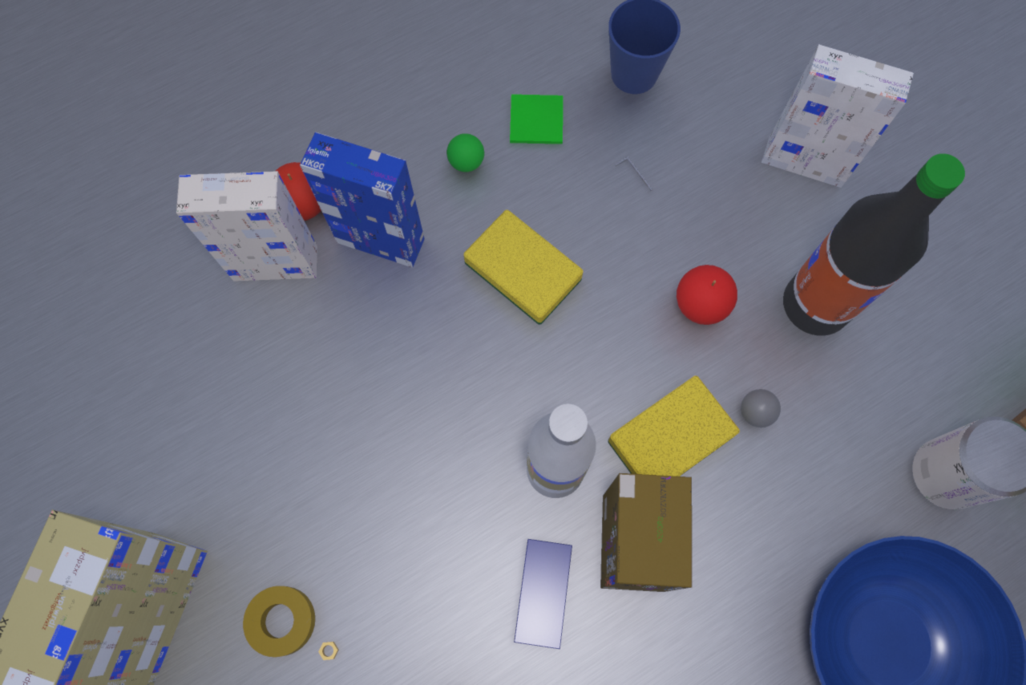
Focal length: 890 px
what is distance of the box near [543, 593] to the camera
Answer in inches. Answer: 33.6 in
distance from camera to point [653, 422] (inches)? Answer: 35.5 in
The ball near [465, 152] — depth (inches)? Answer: 38.6 in
